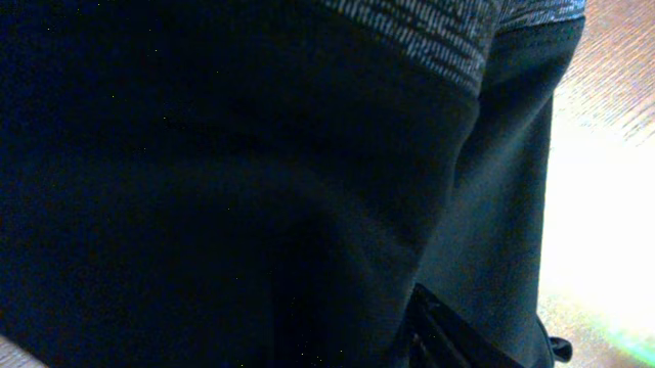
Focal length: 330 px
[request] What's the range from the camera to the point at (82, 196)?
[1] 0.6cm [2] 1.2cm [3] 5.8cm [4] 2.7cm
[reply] 3
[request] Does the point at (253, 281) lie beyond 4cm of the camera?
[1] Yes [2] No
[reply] 1
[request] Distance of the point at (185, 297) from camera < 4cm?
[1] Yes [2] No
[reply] 2
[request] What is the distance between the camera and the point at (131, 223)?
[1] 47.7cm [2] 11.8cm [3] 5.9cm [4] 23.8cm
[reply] 3
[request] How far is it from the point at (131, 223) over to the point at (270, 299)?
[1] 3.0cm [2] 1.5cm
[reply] 1
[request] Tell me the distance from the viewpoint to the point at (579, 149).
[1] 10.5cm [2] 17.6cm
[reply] 2
